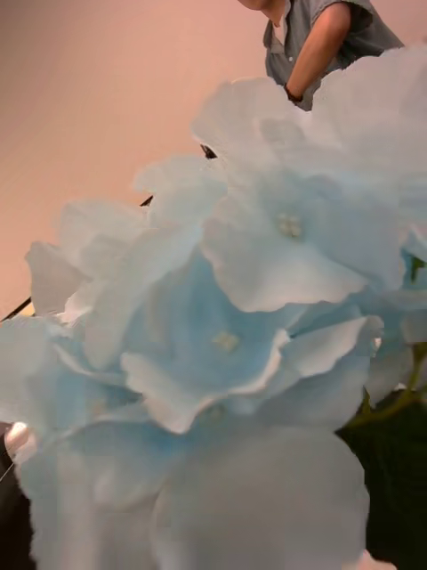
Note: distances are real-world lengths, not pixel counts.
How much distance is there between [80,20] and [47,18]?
0.607 ft

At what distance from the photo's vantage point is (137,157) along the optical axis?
1.901 metres

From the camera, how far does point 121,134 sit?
190.8 centimetres

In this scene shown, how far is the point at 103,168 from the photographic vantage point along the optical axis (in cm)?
194.1

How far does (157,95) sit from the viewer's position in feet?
6.058

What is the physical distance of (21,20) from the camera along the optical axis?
1906 millimetres

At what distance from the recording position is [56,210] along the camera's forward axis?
1.999 m

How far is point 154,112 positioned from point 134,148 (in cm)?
21.3

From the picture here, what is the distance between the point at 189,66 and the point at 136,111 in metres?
0.358

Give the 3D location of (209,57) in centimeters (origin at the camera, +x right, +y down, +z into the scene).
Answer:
(0.3, -115.9, 175.5)

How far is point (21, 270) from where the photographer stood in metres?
2.042

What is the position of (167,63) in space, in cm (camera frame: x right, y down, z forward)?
(-21.6, -116.8, 181.9)

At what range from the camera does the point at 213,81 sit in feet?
5.772

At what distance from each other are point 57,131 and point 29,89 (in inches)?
10.88

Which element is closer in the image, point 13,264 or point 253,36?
point 253,36

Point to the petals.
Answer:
(231, 338)
